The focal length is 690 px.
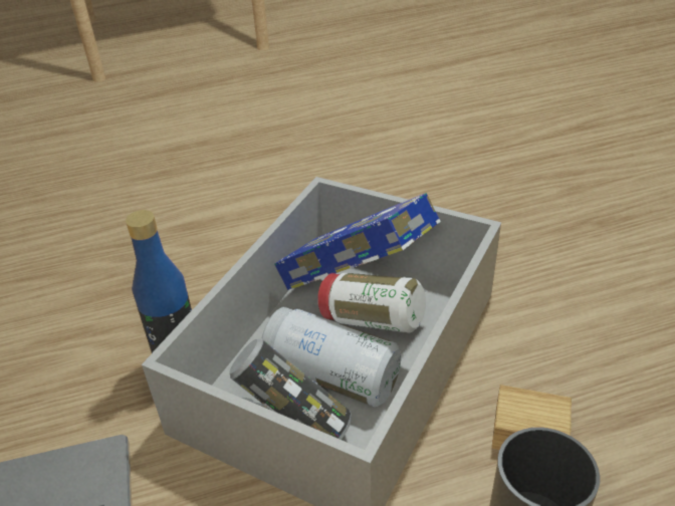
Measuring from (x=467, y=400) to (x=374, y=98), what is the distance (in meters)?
0.75

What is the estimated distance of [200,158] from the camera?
1.25m

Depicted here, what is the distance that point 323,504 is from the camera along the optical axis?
70.0cm

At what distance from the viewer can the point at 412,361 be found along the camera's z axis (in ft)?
2.79

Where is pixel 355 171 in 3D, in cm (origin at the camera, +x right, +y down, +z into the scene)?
(3.0, -14.0, 118.8)

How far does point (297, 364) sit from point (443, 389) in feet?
0.57

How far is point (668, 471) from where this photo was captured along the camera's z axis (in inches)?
28.76

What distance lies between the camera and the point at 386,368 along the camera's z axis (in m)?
0.76

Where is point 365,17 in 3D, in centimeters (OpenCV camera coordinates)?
(6.8, -58.1, 171.6)

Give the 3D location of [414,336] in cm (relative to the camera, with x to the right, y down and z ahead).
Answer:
(9.7, 10.6, 88.3)

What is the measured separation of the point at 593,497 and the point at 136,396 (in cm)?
51.6

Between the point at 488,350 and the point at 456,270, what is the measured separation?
0.12 m

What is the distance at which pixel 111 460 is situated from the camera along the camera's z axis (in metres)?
0.75

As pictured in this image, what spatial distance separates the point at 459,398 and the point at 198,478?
0.31 metres

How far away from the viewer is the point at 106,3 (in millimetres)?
1901

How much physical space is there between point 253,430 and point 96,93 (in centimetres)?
104.1

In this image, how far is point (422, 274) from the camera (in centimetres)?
96.7

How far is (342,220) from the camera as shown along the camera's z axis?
977mm
